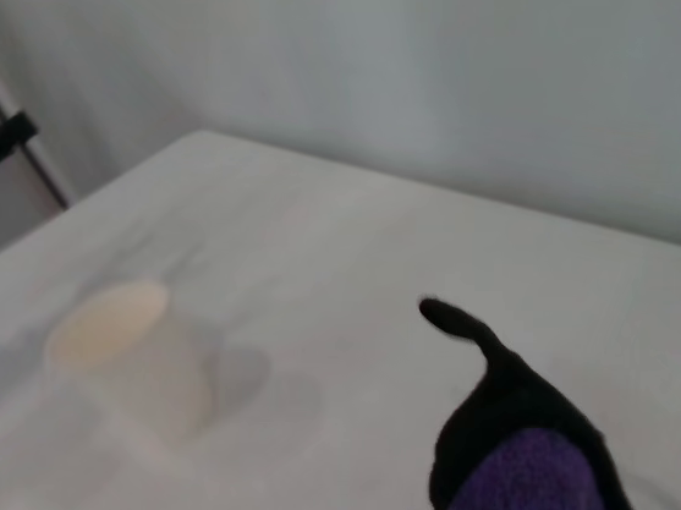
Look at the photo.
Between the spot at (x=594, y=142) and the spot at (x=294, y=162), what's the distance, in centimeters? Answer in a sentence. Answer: The spot at (x=594, y=142) and the spot at (x=294, y=162) sit about 29.1cm from each other.
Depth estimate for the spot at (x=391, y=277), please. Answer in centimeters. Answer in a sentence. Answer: The spot at (x=391, y=277) is at a depth of 47.0cm.
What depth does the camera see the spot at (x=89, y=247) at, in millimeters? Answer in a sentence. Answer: In camera coordinates, the spot at (x=89, y=247) has a depth of 648mm.
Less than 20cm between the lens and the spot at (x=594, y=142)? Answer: no
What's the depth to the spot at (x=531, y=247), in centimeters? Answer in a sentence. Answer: Looking through the camera, the spot at (x=531, y=247) is about 44.5cm away.
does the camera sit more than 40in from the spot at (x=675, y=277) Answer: no
